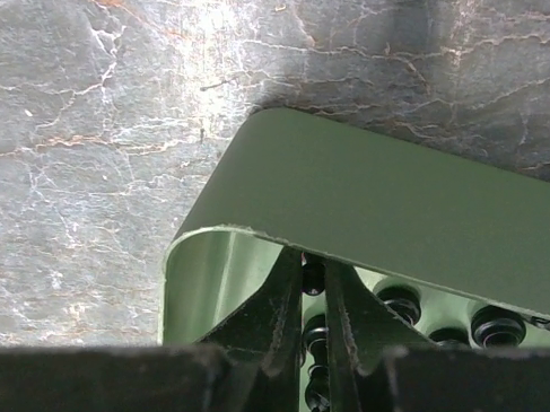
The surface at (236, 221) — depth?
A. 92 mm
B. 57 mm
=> A
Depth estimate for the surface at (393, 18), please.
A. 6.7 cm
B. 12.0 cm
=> B
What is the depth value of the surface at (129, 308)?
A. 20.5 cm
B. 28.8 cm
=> A
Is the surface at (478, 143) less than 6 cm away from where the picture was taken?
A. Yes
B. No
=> B
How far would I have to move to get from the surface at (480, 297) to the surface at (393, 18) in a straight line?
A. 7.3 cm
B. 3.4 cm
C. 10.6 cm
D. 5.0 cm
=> A
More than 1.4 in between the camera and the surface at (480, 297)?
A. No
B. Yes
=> B
